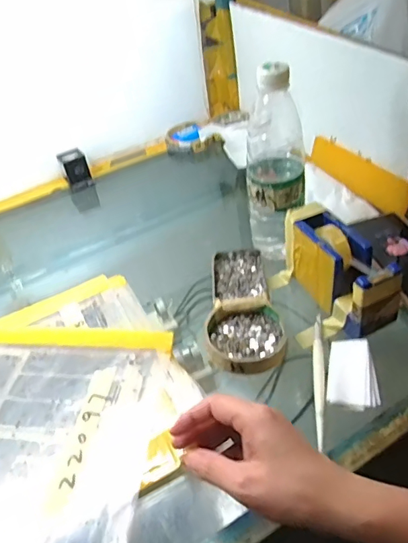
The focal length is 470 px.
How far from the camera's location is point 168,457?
15.70 inches

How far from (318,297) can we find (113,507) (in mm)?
279

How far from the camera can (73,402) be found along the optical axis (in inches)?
17.88

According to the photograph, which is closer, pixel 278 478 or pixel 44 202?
pixel 278 478

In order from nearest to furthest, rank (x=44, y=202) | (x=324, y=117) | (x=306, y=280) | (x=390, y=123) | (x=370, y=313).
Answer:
(x=370, y=313)
(x=306, y=280)
(x=390, y=123)
(x=324, y=117)
(x=44, y=202)

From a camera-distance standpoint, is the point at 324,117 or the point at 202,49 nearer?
the point at 324,117

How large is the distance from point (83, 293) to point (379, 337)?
0.463 metres

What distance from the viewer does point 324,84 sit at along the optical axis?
65.7 cm

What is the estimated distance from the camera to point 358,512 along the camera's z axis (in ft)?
1.001

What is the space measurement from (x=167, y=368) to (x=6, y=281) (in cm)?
52.5

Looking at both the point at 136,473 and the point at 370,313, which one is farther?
the point at 370,313

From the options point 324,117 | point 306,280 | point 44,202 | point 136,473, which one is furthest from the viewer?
point 44,202

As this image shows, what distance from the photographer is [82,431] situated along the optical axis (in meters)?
0.429

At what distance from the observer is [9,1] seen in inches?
29.23

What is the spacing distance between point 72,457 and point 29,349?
0.477 feet

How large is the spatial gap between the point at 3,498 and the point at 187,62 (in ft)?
2.396

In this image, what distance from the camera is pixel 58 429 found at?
1.428 feet

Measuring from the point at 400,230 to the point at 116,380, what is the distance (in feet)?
1.388

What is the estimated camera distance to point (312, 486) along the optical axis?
31.3 centimetres

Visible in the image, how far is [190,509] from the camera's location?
0.376 meters

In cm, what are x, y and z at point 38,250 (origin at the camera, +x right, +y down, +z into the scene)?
(-30.9, -4.1, 87.9)

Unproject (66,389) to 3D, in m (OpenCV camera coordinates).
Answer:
(-0.134, 0.113, 0.466)

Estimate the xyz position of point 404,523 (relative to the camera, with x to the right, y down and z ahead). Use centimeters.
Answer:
(12.4, 15.5, 30.0)
